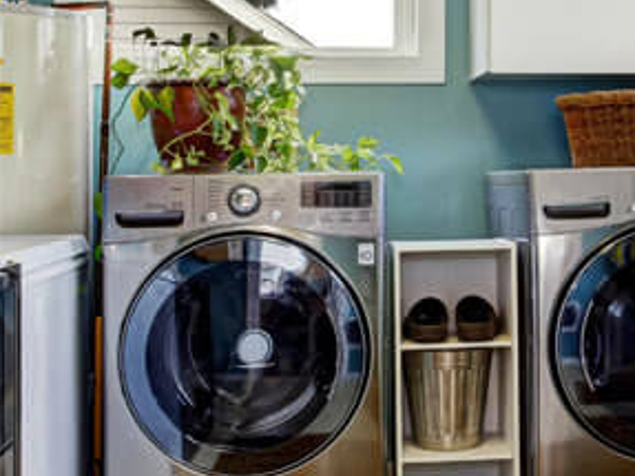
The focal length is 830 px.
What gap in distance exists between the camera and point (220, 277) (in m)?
2.01

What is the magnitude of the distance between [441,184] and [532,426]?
877 millimetres

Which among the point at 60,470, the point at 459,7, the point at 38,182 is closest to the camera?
the point at 60,470

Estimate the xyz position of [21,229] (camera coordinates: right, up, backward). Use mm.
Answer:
(-768, 23, -2188)

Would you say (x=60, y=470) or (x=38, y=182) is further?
(x=38, y=182)

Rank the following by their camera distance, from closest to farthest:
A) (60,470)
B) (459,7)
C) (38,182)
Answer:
(60,470)
(38,182)
(459,7)

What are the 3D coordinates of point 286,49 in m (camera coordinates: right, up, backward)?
(-0.10, 0.59, -2.61)

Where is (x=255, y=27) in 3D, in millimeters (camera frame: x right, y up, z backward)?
(-202, 691, -2739)

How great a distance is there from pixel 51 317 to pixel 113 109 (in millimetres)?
991

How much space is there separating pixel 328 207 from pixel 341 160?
1.64 feet

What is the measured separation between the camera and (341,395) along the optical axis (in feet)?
6.64

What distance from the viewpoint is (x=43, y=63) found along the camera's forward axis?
2.22 m

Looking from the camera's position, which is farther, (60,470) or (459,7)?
(459,7)

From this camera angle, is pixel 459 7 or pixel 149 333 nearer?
pixel 149 333

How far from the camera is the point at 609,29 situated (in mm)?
2392

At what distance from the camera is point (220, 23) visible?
2753 mm

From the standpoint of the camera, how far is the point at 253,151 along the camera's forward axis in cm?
218

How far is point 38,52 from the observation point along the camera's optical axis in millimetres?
2210

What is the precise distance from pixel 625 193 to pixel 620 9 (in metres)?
0.67

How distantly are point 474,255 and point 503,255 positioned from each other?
0.68 ft

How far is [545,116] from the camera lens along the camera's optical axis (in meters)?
2.65

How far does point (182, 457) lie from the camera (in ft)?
6.62

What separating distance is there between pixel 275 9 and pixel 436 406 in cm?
140
